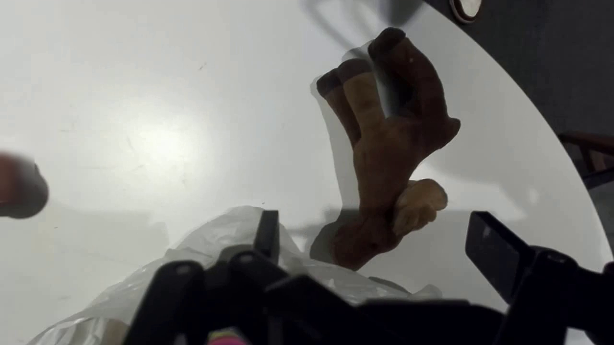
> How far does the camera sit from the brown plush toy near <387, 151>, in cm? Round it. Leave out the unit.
31
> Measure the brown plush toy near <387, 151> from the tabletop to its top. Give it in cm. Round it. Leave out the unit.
6
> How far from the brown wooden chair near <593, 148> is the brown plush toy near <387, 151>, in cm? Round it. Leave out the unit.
95
